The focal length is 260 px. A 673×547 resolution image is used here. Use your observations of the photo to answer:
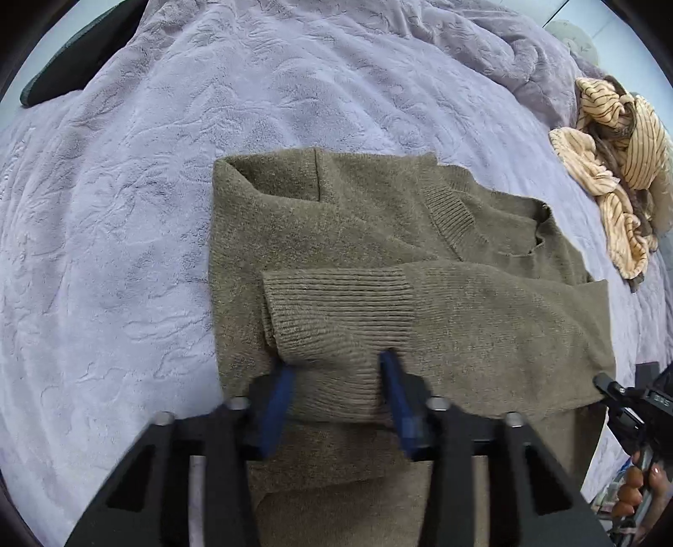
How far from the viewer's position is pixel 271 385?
86mm

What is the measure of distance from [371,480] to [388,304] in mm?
95

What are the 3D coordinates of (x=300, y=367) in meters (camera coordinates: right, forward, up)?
(-0.016, 0.103, -0.034)

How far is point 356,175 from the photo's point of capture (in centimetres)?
13.9

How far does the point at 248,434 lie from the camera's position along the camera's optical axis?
0.211 feet

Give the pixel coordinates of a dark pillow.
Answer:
(80,55)

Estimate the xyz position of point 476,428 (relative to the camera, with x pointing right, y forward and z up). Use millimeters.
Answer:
(43, 64, -45)

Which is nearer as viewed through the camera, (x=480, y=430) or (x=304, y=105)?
(x=480, y=430)

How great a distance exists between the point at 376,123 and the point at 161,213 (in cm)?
16.0

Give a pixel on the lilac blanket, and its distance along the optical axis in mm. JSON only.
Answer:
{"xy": [126, 253], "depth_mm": 105}

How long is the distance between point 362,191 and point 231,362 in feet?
0.371

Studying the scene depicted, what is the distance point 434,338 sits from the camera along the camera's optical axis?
0.408 feet

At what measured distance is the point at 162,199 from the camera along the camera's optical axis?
114 mm

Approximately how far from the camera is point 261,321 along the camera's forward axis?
10.7 centimetres

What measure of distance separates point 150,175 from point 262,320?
0.114 m

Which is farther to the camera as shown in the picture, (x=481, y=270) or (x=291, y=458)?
(x=481, y=270)

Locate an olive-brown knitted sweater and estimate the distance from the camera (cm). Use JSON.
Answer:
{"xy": [379, 261], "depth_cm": 12.9}

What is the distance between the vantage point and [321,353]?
101 millimetres

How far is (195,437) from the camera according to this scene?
60mm

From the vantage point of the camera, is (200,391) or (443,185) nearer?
(200,391)
